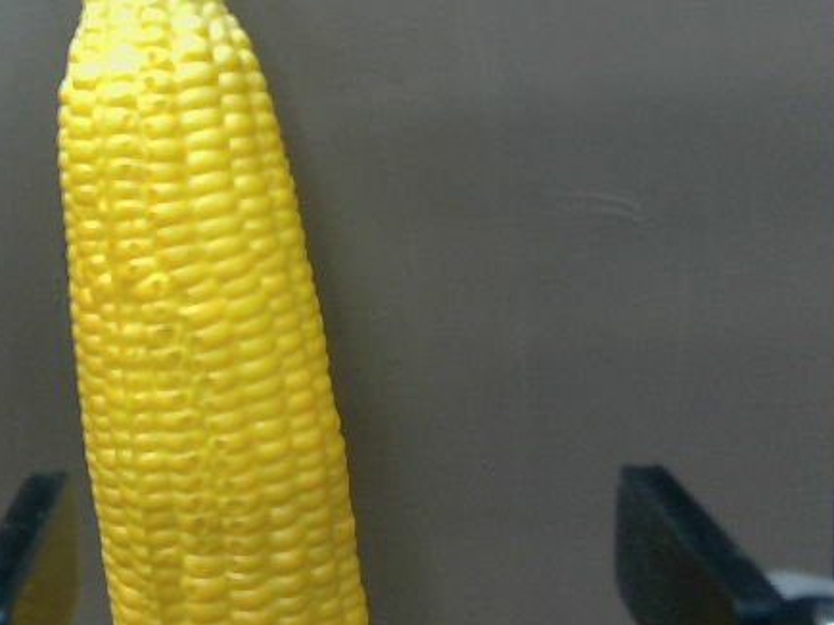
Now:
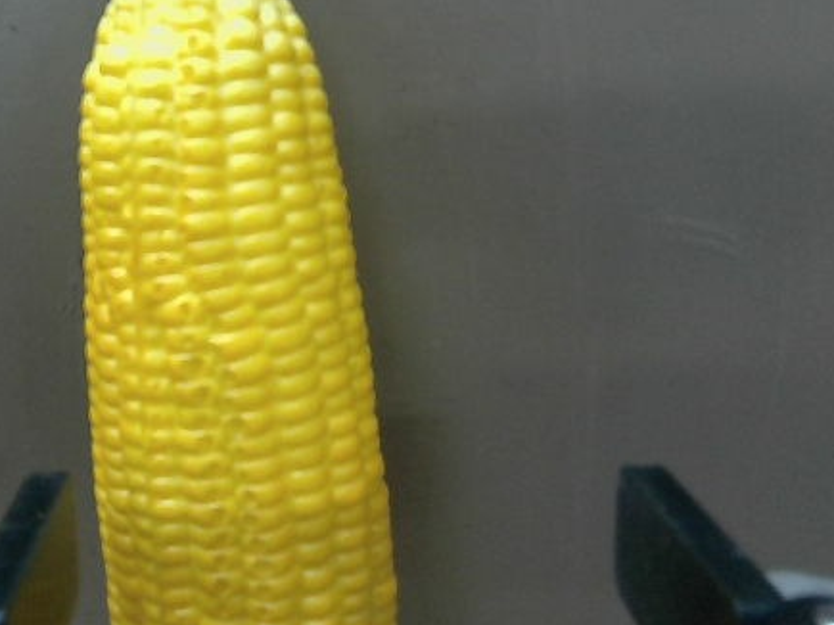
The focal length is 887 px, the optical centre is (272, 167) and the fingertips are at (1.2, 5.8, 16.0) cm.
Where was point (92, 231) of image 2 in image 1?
[73, 225]
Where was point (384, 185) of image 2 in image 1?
[326, 173]
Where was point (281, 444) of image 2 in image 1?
[245, 399]
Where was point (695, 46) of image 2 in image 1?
[592, 43]
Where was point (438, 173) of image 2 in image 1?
[374, 161]
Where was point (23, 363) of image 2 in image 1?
[16, 352]
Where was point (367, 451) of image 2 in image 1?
[321, 405]
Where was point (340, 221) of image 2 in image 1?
[288, 205]
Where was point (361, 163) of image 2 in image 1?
[305, 155]
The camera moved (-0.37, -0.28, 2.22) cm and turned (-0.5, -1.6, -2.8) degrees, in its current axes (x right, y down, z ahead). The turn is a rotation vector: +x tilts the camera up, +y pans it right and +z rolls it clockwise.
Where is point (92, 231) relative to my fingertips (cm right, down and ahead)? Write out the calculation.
Match in image 1: (73, 225)
Lens distortion: small
Corrected for the turn = (73, 225) rotated by (0.5, 1.6, 2.8) degrees = (97, 208)
Disparity in y = 208 - 231 = -23 px
Pixels from centre = 208 - 167 = 41 px
Depth = (focal length * move down - pixels from centre * move ahead) / disparity = (887 * (-0.28) - 41 * 2.22) / (-23) = (-248.36 - 91.02) / (-23) = -339.38 / (-23) = 14.8 cm
Right of the camera = (x - centre x) * depth / focal length = (92 - 272) * 14.8 / 887 = -3.0 cm
Down from the camera = (y - centre y) * depth / focal length = (231 - 167) * 14.8 / 887 = 1.1 cm
From the fingertips = (right, down, depth) - fingertips = (-3.0, 1.1, 14.8) - (1.2, 5.8, 16.0) = (-4.2, -4.7, -1.2) cm
Between the fingers? no
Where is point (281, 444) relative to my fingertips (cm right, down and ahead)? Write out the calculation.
Match in image 1: (245, 399)
Lens distortion: small
Corrected for the turn = (245, 399) rotated by (0.5, 1.6, 2.8) degrees = (259, 390)
Disparity in y = 390 - 444 = -54 px
Pixels from centre = 390 - 167 = 223 px
Depth = (focal length * move down - pixels from centre * move ahead) / disparity = (887 * (-0.28) - 223 * 2.22) / (-54) = (-248.36 - 495.06) / (-54) = -743.42 / (-54) = 13.8 cm
Right of the camera = (x - centre x) * depth / focal length = (281 - 272) * 13.8 / 887 = 0.1 cm
Down from the camera = (y - centre y) * depth / focal length = (444 - 167) * 13.8 / 887 = 4.3 cm
From the fingertips = (right, down, depth) - fingertips = (0.1, 4.3, 13.8) - (1.2, 5.8, 16.0) = (-1.1, -1.5, -2.2) cm
Between the fingers? maybe
